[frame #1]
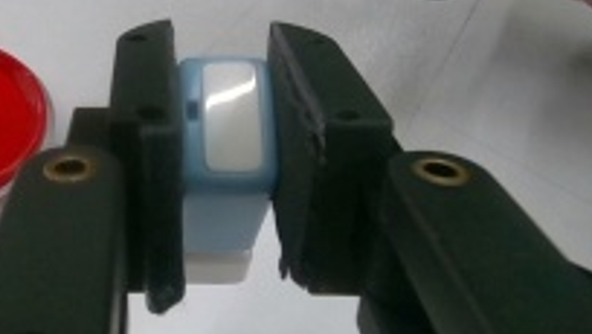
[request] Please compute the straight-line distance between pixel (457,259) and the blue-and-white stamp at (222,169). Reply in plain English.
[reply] distance from pixel (457,259) to the blue-and-white stamp at (222,169) is roughly 4 cm
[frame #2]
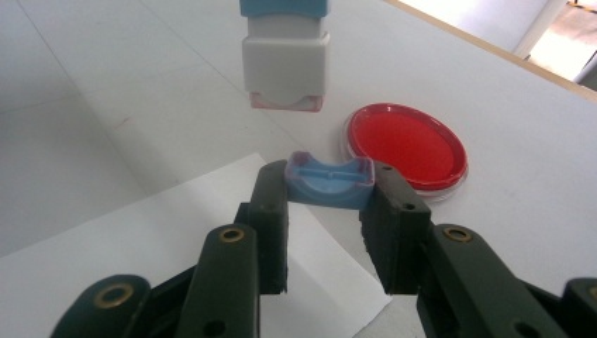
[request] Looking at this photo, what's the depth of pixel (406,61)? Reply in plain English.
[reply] The z-distance from the camera to pixel (406,61) is 30 cm.
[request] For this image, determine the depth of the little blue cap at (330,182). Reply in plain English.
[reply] The little blue cap at (330,182) has a depth from the camera of 8 cm.
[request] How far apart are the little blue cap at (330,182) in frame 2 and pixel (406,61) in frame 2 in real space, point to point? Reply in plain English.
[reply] The distance of the little blue cap at (330,182) in frame 2 from pixel (406,61) in frame 2 is about 26 cm.
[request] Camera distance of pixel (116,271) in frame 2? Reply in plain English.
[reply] Pixel (116,271) in frame 2 appears at a camera distance of 13 cm.
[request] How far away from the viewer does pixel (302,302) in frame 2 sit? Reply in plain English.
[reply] Pixel (302,302) in frame 2 sits 13 cm from the camera.
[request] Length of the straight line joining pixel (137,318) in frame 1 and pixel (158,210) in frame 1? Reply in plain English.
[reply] The vector from pixel (137,318) in frame 1 to pixel (158,210) in frame 1 has a length of 12 cm.
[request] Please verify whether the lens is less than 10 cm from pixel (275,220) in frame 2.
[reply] Yes
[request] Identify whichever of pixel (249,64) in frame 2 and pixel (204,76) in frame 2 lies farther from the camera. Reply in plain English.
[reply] Between pixel (249,64) in frame 2 and pixel (204,76) in frame 2, the one lying at greater depth is pixel (204,76) in frame 2.
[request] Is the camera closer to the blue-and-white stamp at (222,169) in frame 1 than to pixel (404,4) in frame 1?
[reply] Yes
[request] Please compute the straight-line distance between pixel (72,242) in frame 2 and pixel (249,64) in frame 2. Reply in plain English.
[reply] The distance of pixel (72,242) in frame 2 from pixel (249,64) in frame 2 is about 11 cm.
